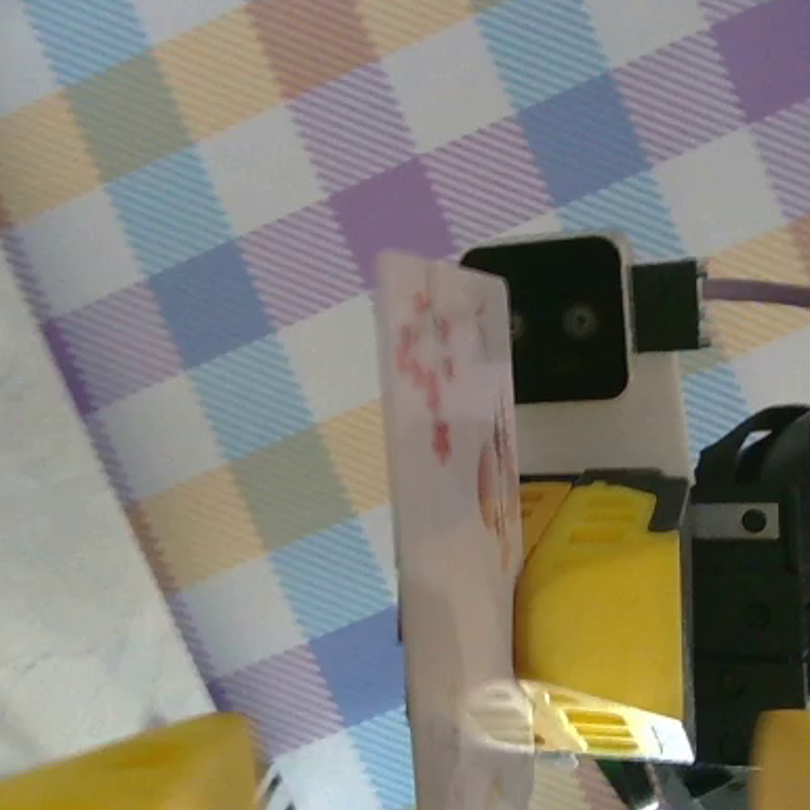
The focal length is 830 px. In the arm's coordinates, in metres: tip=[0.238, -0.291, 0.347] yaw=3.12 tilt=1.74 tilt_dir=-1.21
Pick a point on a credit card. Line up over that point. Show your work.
Credit card: pixel (459, 569)
Where the gripper would land: (451, 781)
Error right in the image ≈ -0.020 m
Error up in the image ≈ 0.010 m
Image right, in the arm's axes = (cos(yaw), sin(yaw)) = (cos(3.12), sin(3.12)) = (-1.000, 0.022)
Image up, in the arm's axes = (-sin(yaw), cos(yaw)) = (-0.022, -1.000)
Move = error right * image right + error up * image up = -0.020 * (-1.000, 0.022) + 0.010 * (-0.022, -1.000) = (0.020, -0.010) m
Goal = tip + move = (0.238, -0.291) + (0.020, -0.010) = (0.258, -0.301) m
Distance to move = sqrt(0.020^2 + (-0.010)^2) = 0.022 m
Lined up before the move (within 0.02 m)? 0.022 >= 0.02, so no
